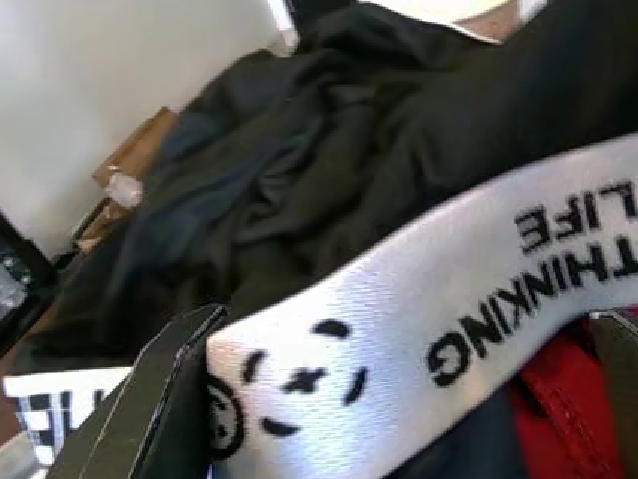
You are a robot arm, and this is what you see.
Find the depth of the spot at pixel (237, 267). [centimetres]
16.8 centimetres.
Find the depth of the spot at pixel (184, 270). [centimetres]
17.7 centimetres.
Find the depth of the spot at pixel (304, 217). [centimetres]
16.4 centimetres.
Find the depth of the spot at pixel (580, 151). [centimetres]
11.2 centimetres.
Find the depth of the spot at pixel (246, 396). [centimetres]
9.3 centimetres.
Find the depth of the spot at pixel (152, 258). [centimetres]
17.6 centimetres.
